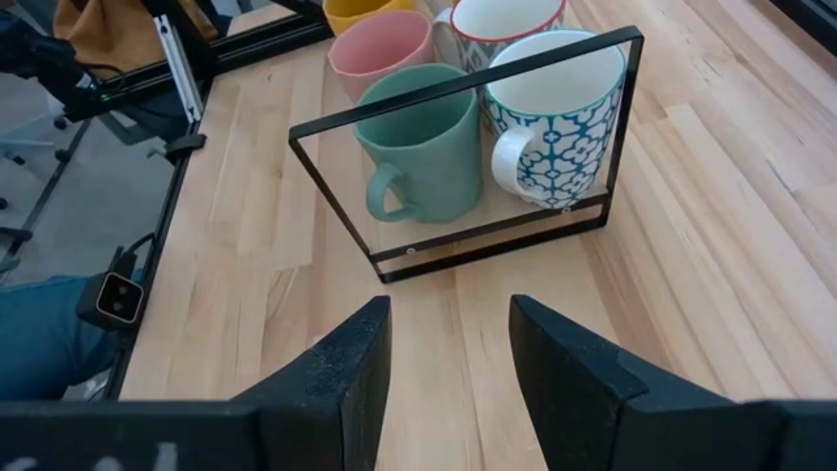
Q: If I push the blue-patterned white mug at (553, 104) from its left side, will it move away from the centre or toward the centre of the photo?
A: away from the centre
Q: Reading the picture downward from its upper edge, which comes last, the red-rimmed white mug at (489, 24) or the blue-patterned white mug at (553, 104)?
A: the blue-patterned white mug
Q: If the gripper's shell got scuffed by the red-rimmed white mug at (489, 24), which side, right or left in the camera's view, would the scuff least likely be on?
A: left
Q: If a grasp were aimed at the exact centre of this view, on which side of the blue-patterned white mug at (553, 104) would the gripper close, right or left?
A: left
